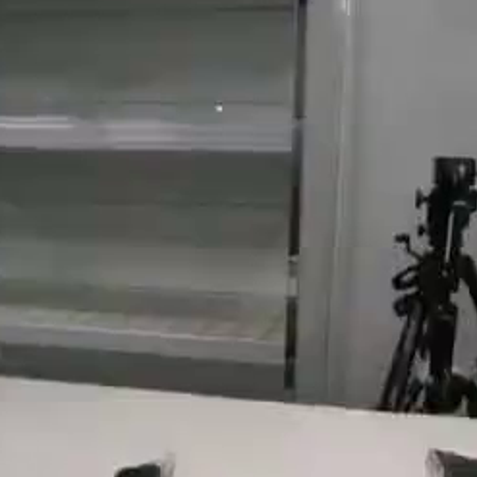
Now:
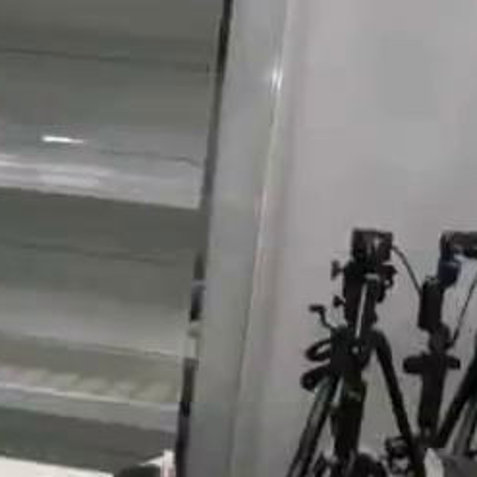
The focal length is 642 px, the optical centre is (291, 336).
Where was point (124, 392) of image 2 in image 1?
[233, 332]
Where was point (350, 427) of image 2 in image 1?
[444, 348]
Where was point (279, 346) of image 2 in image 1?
[361, 274]
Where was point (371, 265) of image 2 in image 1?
[457, 192]
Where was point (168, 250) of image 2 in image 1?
[263, 194]
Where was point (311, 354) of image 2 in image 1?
[398, 282]
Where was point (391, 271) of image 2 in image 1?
[475, 196]
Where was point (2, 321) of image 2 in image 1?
[106, 275]
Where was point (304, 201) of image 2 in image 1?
[379, 133]
